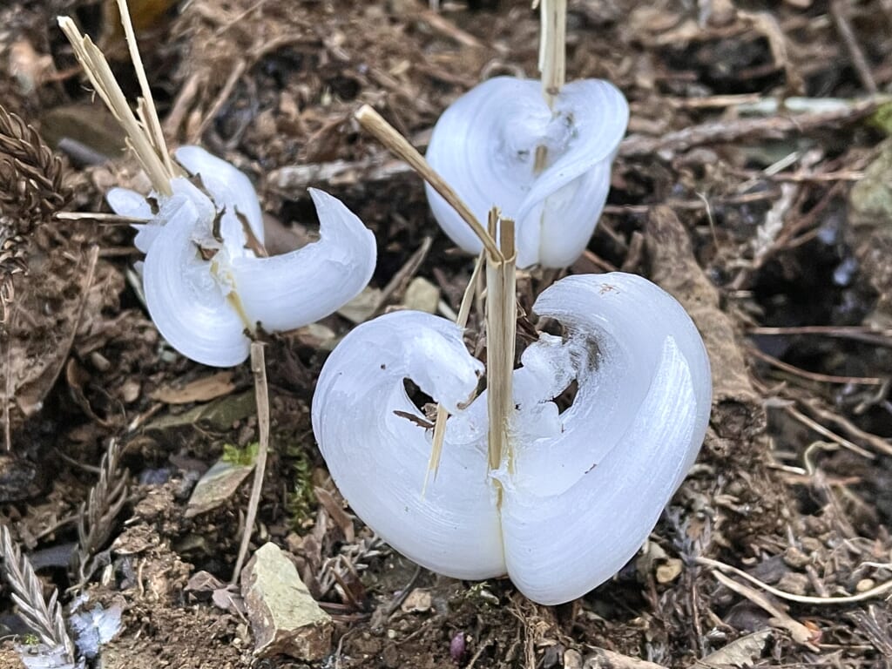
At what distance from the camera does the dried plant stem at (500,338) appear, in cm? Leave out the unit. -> 21
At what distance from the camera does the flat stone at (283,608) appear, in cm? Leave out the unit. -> 24
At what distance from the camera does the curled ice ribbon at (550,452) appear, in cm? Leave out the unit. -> 23
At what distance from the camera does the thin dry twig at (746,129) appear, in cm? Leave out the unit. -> 32
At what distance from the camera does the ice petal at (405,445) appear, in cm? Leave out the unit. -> 23
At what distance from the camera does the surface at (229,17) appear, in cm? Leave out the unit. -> 33
